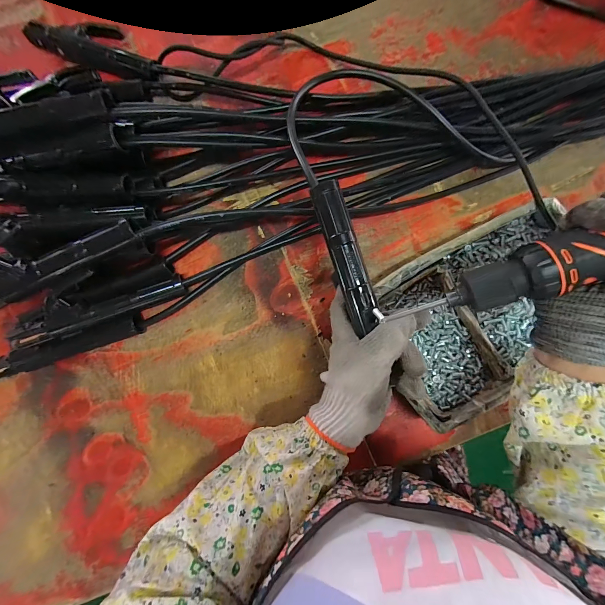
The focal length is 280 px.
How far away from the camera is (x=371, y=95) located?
1.229 ft

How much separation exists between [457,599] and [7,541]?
0.51 meters

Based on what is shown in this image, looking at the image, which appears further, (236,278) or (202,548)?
(236,278)

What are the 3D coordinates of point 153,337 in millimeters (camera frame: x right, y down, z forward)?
(-195, 45, 365)

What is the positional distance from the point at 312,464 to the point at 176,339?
0.23m

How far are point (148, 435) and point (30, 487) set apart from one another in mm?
158

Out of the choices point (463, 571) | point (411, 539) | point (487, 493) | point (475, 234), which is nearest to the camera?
point (463, 571)

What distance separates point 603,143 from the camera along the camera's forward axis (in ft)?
1.26

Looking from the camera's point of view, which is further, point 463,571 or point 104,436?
point 104,436

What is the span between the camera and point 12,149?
0.30 m

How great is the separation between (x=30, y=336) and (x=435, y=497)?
428 millimetres

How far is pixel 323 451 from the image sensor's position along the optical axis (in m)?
0.25

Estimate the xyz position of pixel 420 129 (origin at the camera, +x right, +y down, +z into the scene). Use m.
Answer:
(0.158, -0.231, 0.374)

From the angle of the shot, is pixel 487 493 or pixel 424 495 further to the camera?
pixel 487 493

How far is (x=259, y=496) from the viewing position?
0.797ft

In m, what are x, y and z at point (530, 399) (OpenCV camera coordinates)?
(0.174, 0.074, 0.213)

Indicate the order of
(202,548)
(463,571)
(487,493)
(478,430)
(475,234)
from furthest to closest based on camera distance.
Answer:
(478,430), (475,234), (487,493), (202,548), (463,571)

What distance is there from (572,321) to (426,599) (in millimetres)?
187

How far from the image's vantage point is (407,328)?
10.21 inches

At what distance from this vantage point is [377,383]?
24.6 cm

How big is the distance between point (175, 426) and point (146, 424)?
0.04 metres

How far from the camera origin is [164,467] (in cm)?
34.9

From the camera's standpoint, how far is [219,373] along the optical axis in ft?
1.19
